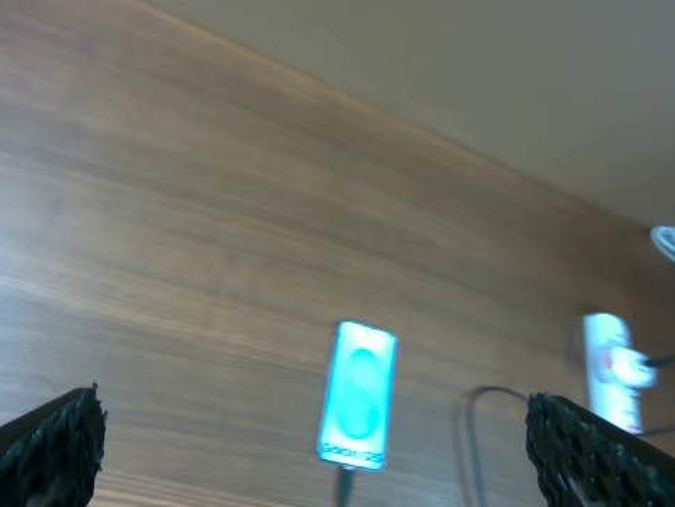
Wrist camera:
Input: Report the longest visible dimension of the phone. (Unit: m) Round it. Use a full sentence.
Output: The longest measurement of the phone is around 0.15 metres.
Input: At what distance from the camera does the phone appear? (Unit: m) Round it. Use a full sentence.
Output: The picture puts the phone at a depth of 0.46 metres.
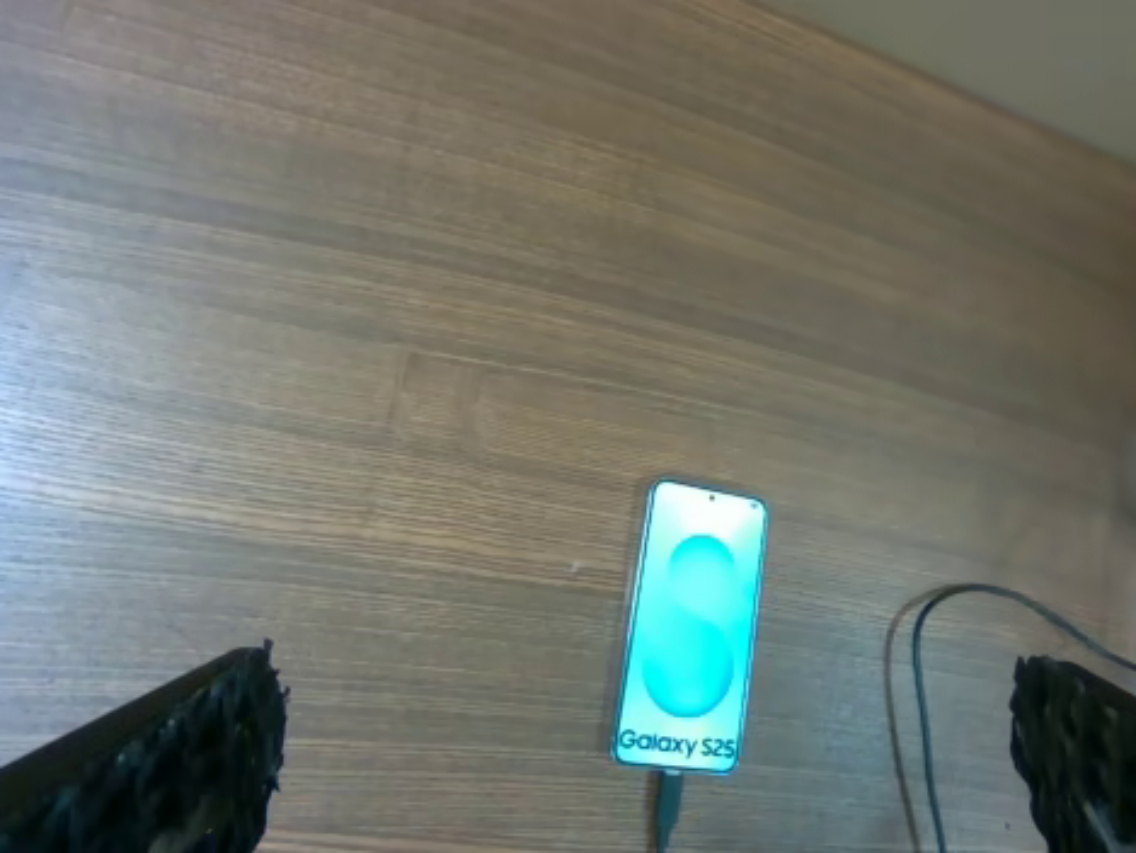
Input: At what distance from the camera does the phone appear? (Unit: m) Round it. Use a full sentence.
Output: The picture puts the phone at a depth of 0.40 metres.
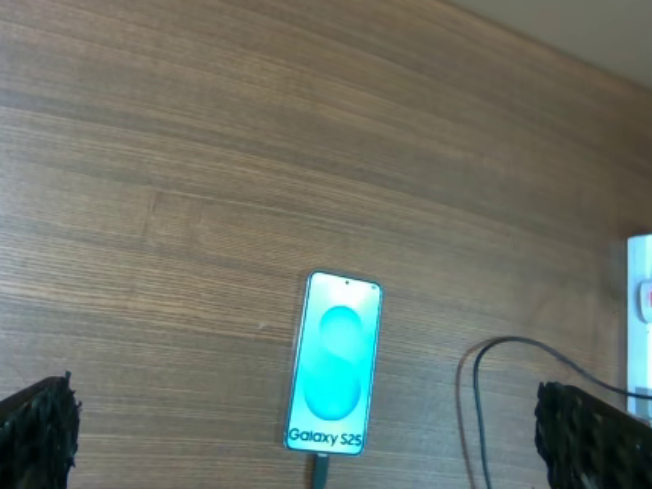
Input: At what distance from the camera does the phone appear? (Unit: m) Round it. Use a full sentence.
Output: The picture puts the phone at a depth of 0.40 metres.
